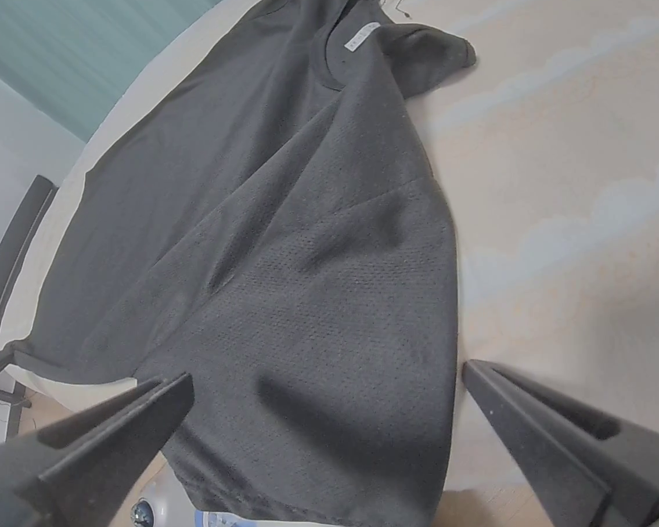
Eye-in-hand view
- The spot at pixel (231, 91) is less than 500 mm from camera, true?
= Yes.
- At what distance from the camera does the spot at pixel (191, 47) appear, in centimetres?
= 59.3
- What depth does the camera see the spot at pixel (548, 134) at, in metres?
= 0.097
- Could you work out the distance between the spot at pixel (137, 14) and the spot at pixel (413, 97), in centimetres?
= 200.8
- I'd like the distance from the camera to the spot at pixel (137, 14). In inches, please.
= 45.5
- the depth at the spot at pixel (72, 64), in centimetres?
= 134.3
